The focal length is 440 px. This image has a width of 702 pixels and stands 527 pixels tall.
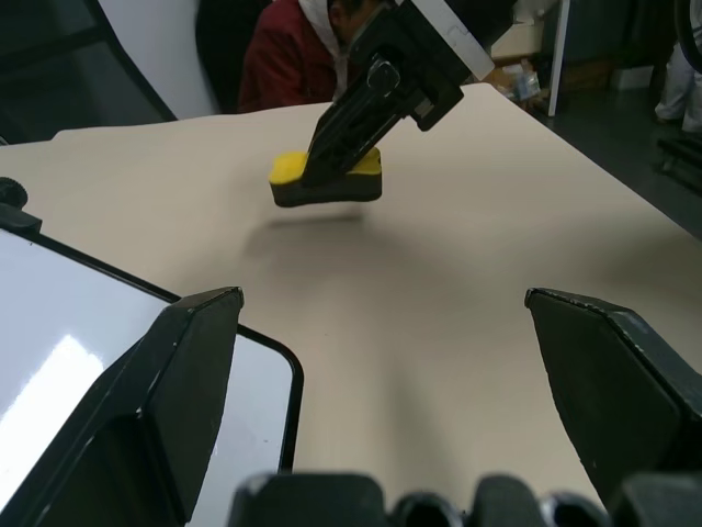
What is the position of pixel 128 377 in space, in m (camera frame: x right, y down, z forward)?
(-0.032, 0.016, 0.062)

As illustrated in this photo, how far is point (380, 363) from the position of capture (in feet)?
0.607

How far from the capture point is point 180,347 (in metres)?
0.068

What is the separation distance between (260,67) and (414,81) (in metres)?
0.928

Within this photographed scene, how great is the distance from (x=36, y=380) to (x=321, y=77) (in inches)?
39.21

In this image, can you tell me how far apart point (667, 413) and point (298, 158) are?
221 millimetres

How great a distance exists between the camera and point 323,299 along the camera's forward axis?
0.730ft

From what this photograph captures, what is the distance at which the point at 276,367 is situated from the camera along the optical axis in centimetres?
16.8

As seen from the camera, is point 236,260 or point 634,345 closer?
point 634,345

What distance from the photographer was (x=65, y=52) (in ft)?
2.572

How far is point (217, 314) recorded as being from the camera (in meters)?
0.086

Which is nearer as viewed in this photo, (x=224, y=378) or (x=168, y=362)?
(x=168, y=362)

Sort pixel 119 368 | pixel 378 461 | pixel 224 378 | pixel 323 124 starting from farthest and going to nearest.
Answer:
pixel 323 124
pixel 378 461
pixel 224 378
pixel 119 368

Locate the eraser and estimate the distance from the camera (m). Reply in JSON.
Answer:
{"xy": [292, 169], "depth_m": 0.248}

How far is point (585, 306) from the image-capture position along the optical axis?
8.1cm

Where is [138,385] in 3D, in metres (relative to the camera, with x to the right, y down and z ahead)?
(-0.030, 0.017, 0.061)

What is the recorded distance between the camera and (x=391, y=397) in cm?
17.1

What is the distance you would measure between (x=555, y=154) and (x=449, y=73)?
7.16 inches
